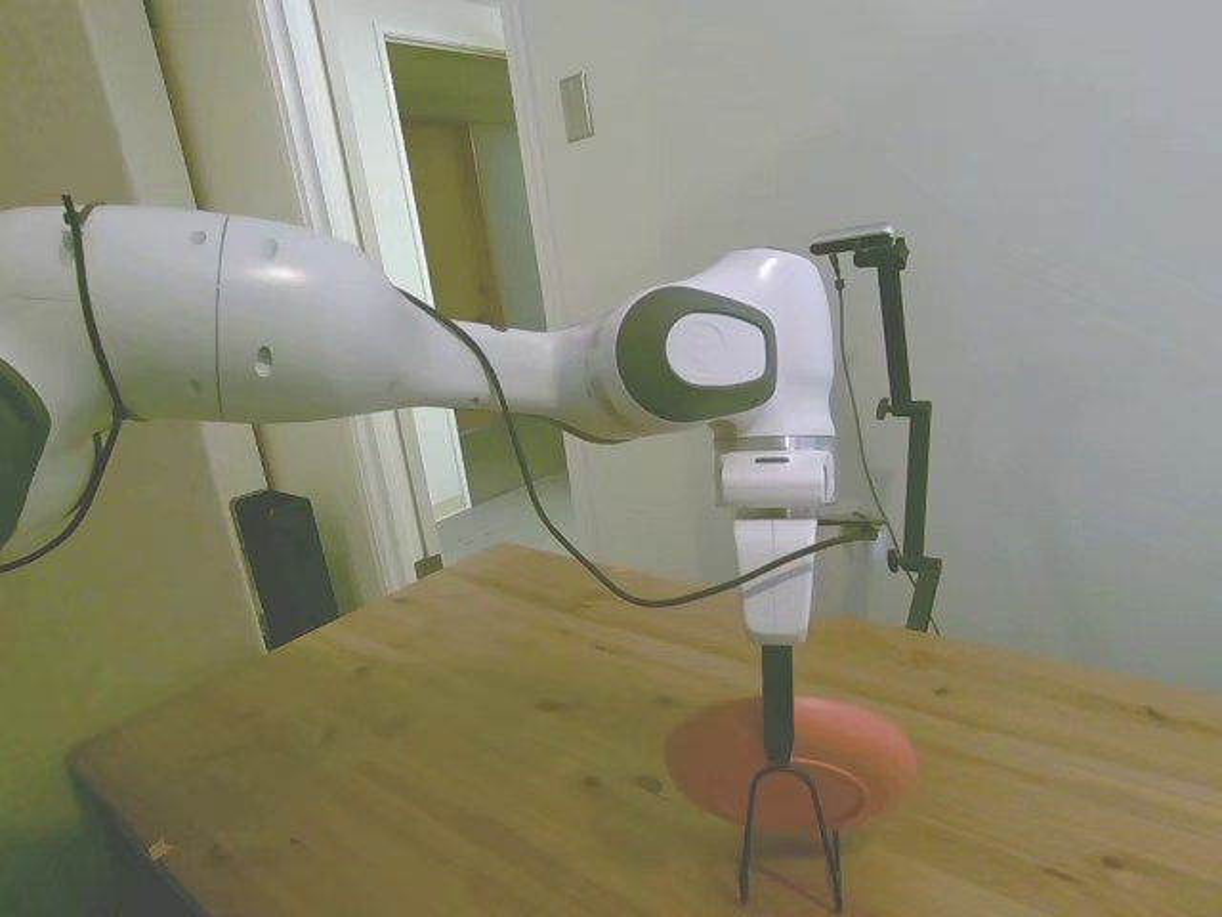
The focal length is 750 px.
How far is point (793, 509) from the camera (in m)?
0.450
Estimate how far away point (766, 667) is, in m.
0.506
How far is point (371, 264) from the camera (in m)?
0.409
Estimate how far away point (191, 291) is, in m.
0.352
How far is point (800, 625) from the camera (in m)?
0.433
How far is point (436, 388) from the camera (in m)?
0.501
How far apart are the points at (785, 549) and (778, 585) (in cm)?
2.2
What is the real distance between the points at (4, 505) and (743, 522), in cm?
36.2
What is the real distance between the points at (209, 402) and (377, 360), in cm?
8.5
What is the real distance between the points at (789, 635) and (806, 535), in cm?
5.9
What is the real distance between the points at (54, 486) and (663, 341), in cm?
32.2
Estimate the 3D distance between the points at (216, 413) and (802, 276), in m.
0.365
